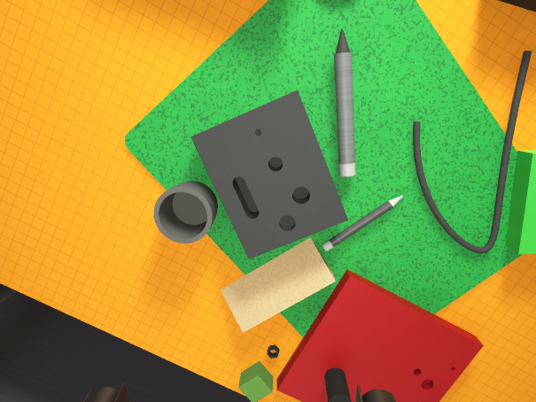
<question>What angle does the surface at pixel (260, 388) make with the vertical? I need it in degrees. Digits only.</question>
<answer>89</answer>
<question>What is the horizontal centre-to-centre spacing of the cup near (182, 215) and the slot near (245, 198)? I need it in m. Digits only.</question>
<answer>0.061</answer>
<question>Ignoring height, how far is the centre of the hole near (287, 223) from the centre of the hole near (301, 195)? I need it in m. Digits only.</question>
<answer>0.030</answer>
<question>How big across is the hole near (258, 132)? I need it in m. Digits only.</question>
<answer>0.006</answer>
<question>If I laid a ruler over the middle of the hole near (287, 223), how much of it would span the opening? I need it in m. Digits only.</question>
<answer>0.016</answer>
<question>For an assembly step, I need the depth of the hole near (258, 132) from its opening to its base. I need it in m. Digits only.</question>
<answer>0.004</answer>
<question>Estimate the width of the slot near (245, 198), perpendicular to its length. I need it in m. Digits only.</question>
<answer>0.012</answer>
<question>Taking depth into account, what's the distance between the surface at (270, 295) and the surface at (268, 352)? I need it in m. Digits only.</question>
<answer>0.077</answer>
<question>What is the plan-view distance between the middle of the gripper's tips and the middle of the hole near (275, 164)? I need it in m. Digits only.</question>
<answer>0.039</answer>
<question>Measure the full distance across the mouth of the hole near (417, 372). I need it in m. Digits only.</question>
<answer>0.009</answer>
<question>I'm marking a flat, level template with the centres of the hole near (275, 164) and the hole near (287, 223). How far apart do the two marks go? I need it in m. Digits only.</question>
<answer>0.058</answer>
